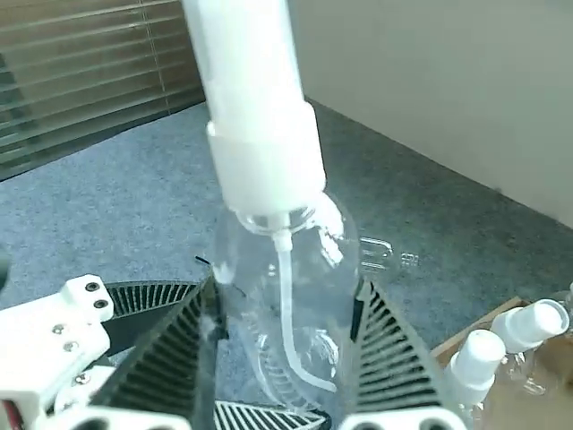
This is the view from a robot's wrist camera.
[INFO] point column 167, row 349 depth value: 3.7in
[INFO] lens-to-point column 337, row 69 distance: 23.8in
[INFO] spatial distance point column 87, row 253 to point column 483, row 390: 15.1in
